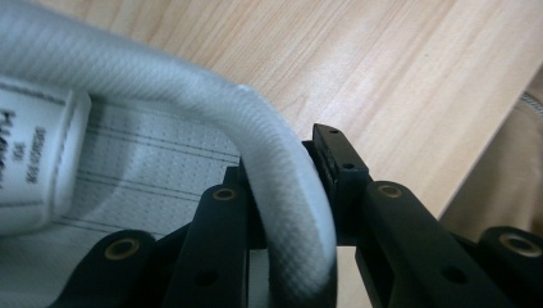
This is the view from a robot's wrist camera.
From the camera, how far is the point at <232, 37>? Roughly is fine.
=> 15 cm
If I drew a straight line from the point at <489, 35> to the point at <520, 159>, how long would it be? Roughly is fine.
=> 9 cm
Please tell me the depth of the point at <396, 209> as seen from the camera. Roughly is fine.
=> 7 cm
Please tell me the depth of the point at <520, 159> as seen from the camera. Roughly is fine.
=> 19 cm
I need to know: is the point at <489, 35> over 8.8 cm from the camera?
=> yep
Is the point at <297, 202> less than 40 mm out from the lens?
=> nope
